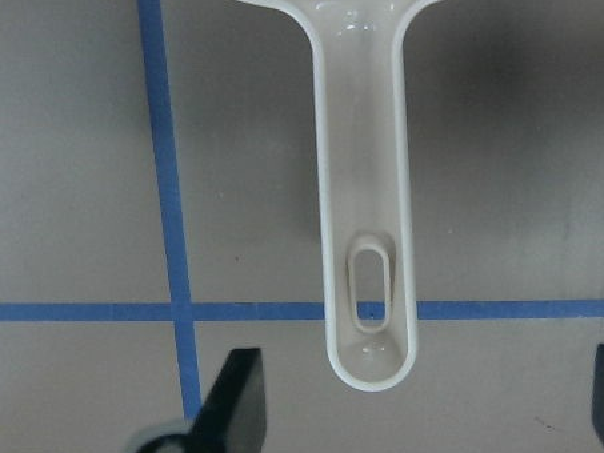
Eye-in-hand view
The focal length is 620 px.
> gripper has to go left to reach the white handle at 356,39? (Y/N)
Y
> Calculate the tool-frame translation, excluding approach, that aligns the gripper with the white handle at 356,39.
left: 2.2 centimeters; up: 8.4 centimeters
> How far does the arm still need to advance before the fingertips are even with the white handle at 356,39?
approx. 6.7 centimeters
